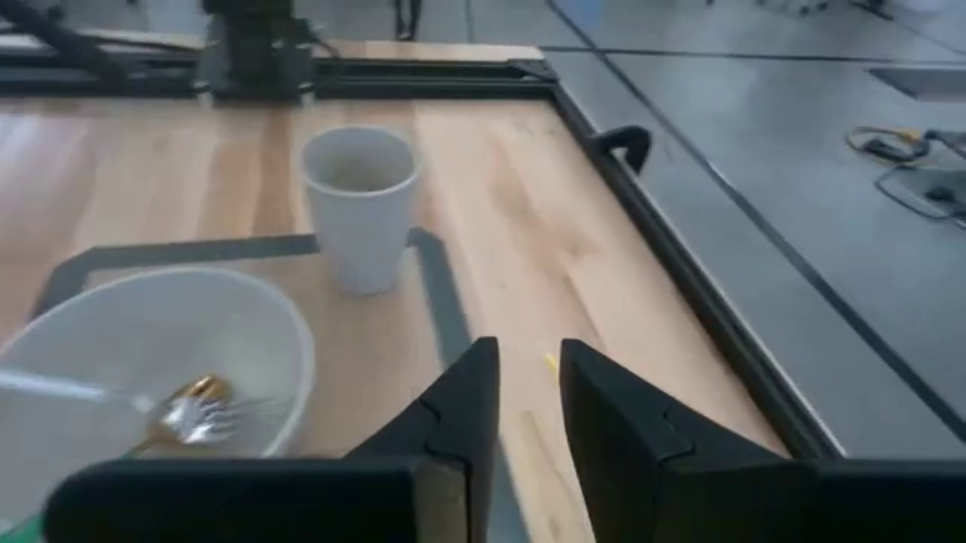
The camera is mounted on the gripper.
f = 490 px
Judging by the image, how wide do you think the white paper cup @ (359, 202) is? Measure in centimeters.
6.7 centimeters, roughly.
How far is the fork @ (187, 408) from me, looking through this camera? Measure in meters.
About 0.279 meters from the camera.
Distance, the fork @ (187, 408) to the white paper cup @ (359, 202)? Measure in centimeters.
About 15.5 centimeters apart.
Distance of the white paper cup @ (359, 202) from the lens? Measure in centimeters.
About 30.4 centimeters.
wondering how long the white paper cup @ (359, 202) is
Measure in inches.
My estimate is 4.9 inches.
